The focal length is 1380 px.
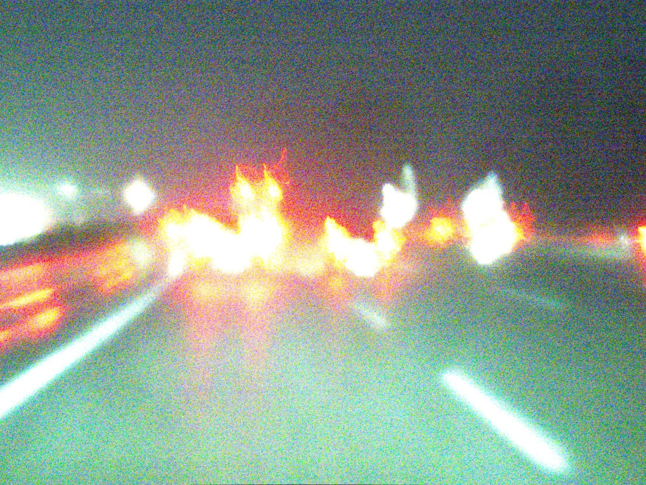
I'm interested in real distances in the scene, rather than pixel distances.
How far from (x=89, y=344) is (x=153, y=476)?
8.44m

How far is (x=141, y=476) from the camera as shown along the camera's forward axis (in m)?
8.15

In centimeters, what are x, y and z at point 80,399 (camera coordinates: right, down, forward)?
(-200, 129, 1141)

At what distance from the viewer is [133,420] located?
33.6 ft

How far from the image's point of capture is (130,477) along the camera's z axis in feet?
26.2

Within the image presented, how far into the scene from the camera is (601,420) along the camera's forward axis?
10.4 metres

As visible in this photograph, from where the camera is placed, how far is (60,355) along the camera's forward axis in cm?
1490

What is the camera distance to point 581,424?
1025 cm

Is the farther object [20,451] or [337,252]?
[337,252]

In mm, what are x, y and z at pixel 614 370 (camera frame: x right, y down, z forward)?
(2913, 1270, 13873)

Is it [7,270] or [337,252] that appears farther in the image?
[337,252]

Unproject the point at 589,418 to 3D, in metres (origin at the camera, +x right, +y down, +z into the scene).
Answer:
(2.01, 1.32, 10.49)

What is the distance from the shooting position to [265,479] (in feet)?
26.3

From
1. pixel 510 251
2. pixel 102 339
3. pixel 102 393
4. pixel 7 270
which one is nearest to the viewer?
pixel 102 393

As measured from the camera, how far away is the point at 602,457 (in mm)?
8908

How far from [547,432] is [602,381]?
329cm

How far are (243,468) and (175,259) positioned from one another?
24519 mm

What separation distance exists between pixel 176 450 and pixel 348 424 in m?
1.54

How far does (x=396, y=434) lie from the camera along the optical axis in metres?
9.86

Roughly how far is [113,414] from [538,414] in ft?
10.6

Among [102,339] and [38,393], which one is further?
[102,339]

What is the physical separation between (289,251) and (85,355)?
1761 centimetres

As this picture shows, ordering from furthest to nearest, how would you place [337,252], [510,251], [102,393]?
[510,251], [337,252], [102,393]
